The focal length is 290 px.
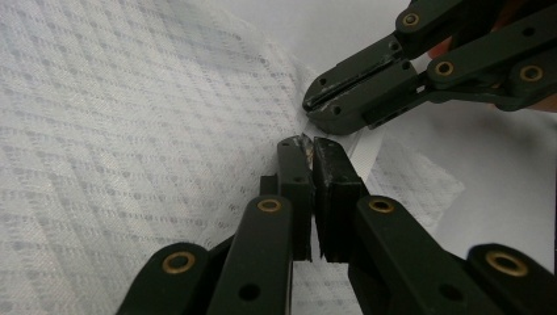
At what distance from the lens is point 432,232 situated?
0.134 metres

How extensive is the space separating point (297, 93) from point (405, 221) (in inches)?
3.01

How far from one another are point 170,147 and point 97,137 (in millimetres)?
22

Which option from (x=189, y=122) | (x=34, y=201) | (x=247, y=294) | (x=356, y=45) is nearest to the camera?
(x=247, y=294)

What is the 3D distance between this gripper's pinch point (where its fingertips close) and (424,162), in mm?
60

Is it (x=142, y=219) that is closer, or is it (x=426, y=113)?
(x=142, y=219)

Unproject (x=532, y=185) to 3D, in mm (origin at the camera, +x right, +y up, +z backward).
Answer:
(161, -18, -177)

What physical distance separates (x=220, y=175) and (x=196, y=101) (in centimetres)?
3.0

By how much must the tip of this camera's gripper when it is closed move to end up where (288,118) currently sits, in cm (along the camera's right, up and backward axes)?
(-0.6, 2.2, -0.6)

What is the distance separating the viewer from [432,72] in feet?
0.294

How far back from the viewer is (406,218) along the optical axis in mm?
63

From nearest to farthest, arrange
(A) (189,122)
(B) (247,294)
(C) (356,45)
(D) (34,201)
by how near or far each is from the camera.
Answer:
(B) (247,294) < (D) (34,201) < (A) (189,122) < (C) (356,45)

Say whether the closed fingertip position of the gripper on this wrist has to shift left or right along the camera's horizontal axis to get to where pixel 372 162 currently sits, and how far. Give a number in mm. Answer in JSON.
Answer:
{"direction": "right", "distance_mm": 29}

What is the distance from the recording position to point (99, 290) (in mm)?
77

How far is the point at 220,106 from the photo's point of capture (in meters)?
0.110

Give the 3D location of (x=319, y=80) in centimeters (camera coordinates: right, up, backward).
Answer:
(1.6, 2.8, -10.4)

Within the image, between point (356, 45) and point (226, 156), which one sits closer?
point (226, 156)

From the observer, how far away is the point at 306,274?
0.100 metres

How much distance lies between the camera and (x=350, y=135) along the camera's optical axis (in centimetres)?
12.1

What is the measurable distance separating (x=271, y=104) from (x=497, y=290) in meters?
0.092

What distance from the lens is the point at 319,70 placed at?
0.450ft

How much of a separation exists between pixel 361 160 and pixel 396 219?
55 millimetres

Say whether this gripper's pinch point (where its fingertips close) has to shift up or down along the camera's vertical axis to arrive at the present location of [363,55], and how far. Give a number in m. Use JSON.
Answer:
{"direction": "up", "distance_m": 0.042}

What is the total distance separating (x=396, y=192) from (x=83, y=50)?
13.4cm

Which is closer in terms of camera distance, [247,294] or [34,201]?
[247,294]

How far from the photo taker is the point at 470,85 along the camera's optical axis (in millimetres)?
91

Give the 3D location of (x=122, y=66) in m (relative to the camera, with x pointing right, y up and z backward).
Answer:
(-0.055, 0.032, -0.101)
